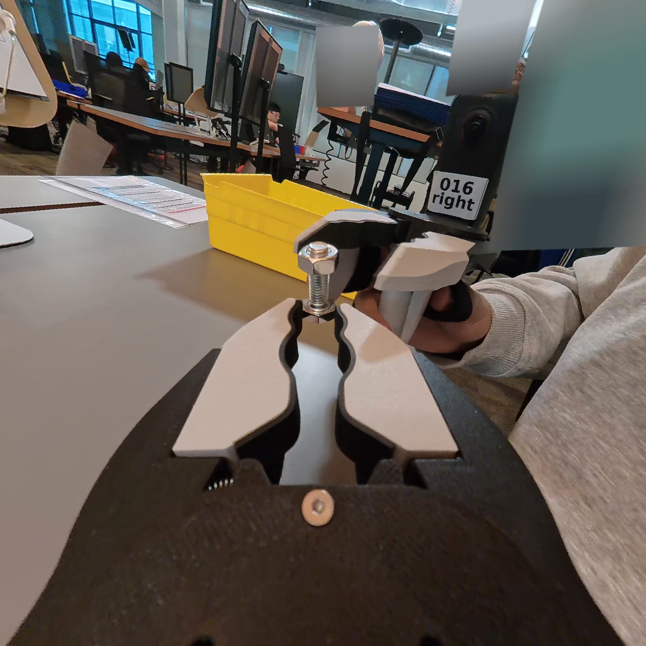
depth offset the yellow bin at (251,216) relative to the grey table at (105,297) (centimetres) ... 10.5
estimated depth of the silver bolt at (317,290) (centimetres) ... 12.8
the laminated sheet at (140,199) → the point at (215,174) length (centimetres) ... 26.5
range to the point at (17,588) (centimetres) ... 10.9
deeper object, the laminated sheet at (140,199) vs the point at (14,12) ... laminated sheet at (140,199)
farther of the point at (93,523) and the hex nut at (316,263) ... hex nut at (316,263)
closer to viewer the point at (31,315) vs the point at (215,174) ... point at (31,315)
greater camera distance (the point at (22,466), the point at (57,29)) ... point at (57,29)
